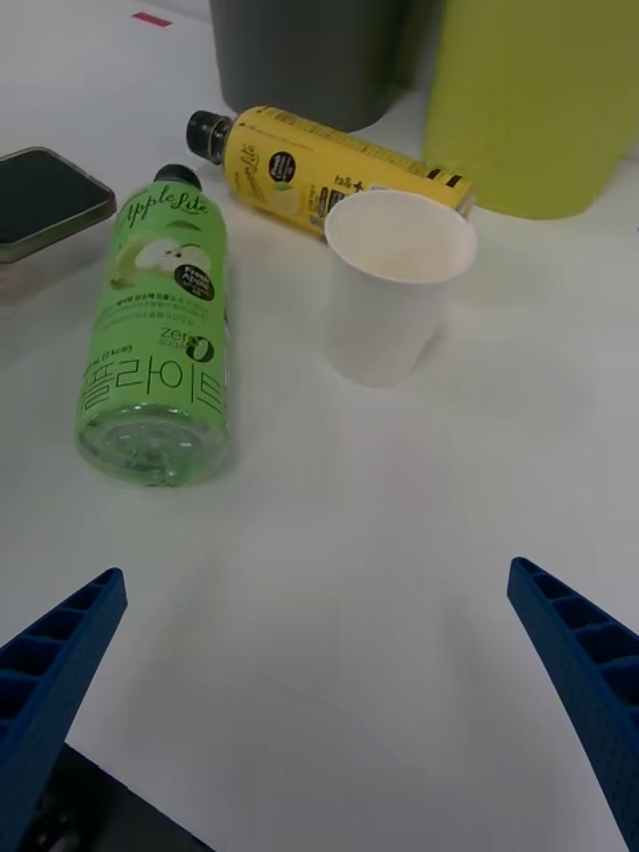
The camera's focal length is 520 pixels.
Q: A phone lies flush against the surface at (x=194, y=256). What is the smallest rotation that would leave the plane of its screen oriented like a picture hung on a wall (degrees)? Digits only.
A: 60
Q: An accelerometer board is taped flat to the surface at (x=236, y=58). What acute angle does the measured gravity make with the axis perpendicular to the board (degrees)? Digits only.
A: 85
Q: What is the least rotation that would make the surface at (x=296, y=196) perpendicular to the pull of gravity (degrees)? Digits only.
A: 88
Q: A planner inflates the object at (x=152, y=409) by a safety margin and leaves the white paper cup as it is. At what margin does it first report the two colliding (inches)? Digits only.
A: 2
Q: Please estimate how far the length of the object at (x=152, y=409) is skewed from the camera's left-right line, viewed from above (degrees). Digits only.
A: 85
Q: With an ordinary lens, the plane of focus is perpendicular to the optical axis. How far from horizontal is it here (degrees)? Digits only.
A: 36
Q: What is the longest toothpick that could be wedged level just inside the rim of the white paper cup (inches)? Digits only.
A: 3
